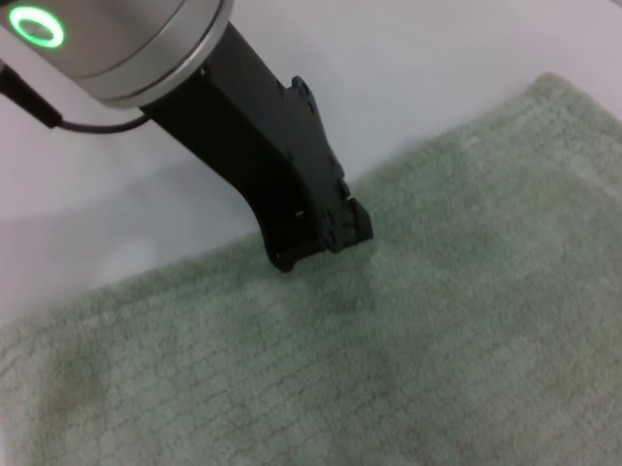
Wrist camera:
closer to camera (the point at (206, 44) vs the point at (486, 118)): The point at (206, 44).
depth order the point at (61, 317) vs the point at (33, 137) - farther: The point at (33, 137).
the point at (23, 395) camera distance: 24.6 cm.
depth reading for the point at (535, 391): 26.4 cm.
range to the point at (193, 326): 27.4 cm.
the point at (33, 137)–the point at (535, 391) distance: 31.0 cm.
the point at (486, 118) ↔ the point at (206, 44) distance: 23.3 cm.
